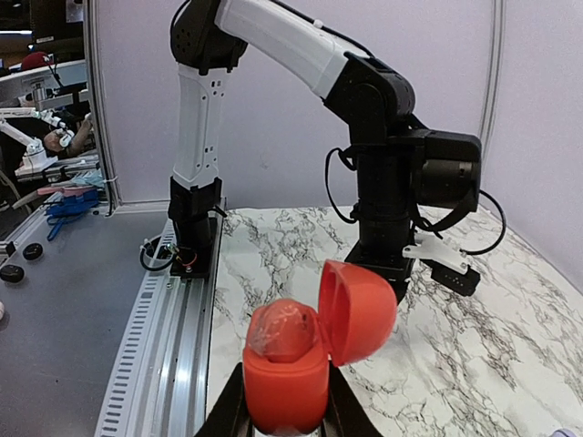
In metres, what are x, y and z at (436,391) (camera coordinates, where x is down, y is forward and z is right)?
(0.212, 0.310, 0.187)

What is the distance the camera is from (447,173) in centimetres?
24.5

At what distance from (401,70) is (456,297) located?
0.55m

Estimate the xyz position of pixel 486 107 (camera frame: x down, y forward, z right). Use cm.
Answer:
(-31.6, 74.1, 59.0)

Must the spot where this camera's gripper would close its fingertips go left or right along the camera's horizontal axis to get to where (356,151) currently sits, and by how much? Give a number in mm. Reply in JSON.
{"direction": "right", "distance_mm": 69}

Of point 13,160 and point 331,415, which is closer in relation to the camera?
point 331,415

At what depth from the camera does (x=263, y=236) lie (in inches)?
24.85

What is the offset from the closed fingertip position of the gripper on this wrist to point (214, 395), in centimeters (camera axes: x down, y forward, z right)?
(15.3, 22.0, -8.0)

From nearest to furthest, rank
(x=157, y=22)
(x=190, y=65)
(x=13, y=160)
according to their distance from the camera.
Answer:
1. (x=190, y=65)
2. (x=157, y=22)
3. (x=13, y=160)

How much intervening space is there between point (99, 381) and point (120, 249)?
31.3 cm

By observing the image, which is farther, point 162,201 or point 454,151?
point 162,201

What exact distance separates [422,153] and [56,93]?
3.023 ft

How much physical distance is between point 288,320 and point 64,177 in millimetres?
1272

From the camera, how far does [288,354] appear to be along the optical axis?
0.06 metres

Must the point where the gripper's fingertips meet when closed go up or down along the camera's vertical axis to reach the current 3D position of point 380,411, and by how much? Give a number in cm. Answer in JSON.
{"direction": "down", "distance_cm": 16.8}

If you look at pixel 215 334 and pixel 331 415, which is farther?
pixel 215 334

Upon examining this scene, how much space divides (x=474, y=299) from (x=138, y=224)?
69.5 cm

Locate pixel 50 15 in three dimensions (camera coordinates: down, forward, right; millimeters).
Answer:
(-534, 553, -620)

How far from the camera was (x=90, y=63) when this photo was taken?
0.57m

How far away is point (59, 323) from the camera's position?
0.38m

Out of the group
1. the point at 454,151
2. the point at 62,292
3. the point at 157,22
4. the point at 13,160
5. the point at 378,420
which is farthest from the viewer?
the point at 13,160

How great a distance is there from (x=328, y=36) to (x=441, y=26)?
0.60 m

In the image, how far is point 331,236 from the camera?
0.63 m

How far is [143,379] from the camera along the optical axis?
326 millimetres

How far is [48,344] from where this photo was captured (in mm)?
345

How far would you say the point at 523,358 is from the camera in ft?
1.08

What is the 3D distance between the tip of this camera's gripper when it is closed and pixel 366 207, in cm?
23.6
